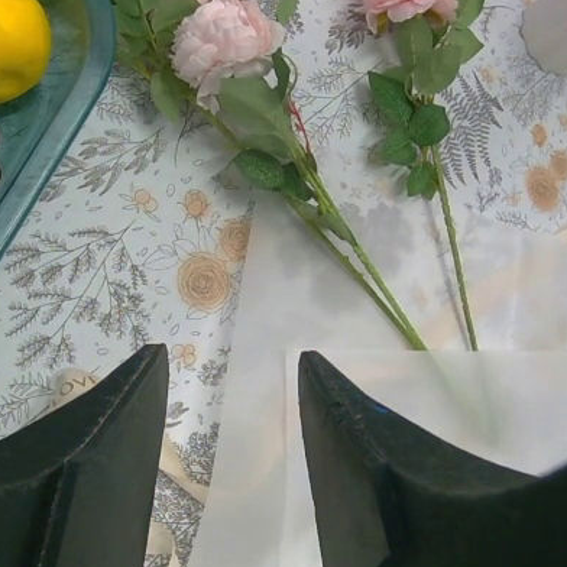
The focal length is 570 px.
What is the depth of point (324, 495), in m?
0.105
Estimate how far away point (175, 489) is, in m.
0.368
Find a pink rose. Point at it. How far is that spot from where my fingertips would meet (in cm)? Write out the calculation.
Where the fingertips would meet: pixel (230, 360), depth ≈ 14.9 cm
Pink rose: pixel (226, 39), depth ≈ 33.9 cm
Forward = object depth - fingertip depth = 33.9 - 14.9 = 19.0 cm
Right of the fingertips ≈ -0.4 cm
Down from the fingertips ≈ -16.9 cm
Total distance = √(forward² + right² + down²) = √(19.0² + (-0.4)² + (-16.9)²) = 25.4 cm
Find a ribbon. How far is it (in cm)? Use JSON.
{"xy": [71, 381], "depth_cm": 35.2}
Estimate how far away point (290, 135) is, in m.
0.377
